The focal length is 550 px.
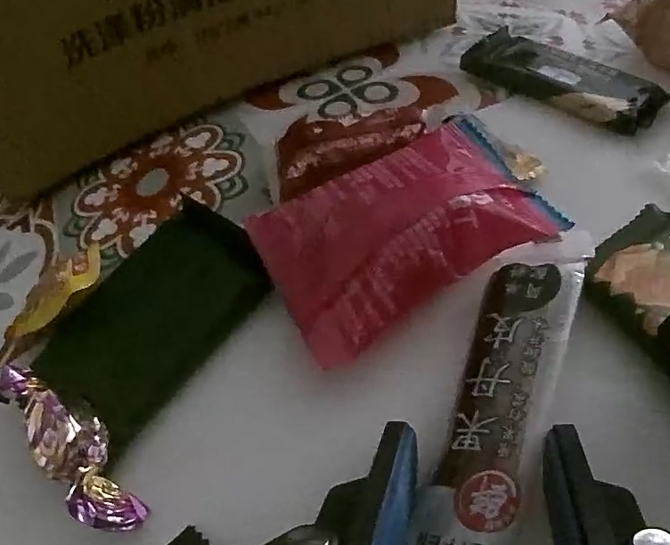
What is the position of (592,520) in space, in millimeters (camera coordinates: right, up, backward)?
(40, -41, -75)

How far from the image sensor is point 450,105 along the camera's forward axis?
21.3cm

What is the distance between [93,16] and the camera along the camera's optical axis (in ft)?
0.59

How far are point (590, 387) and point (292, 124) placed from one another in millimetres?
154

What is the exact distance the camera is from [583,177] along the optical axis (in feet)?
0.57

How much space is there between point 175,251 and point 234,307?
0.097ft

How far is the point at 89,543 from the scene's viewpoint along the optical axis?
0.407 ft

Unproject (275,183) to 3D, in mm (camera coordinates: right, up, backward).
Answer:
(-22, 31, -194)

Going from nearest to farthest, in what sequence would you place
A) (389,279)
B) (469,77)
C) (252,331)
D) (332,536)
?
(332,536) → (389,279) → (252,331) → (469,77)

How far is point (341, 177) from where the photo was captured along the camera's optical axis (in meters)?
0.16

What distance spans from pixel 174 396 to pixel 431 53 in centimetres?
19.0

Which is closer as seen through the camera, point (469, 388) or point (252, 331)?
point (469, 388)

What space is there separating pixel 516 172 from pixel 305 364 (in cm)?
9.3

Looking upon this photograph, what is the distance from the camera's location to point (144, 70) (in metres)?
0.21

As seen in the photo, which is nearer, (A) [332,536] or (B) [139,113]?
(A) [332,536]

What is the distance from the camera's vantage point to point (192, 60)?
212 mm

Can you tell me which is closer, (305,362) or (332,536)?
(332,536)

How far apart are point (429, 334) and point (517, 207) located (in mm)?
42

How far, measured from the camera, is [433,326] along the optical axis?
0.15 metres

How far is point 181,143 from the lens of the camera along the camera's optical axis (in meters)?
0.23

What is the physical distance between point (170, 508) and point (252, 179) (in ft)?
0.39

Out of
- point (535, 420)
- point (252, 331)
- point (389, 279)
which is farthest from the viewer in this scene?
point (252, 331)

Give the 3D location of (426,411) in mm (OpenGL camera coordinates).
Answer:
(22, -34, -131)
